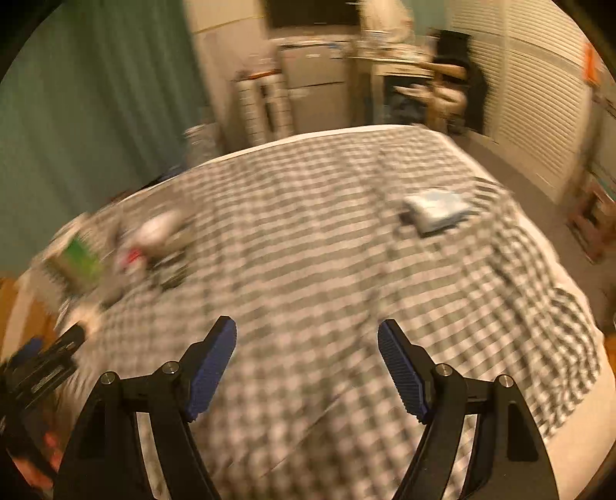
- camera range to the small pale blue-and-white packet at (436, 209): 229 mm
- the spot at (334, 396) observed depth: 159 mm
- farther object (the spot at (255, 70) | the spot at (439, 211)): the spot at (255, 70)
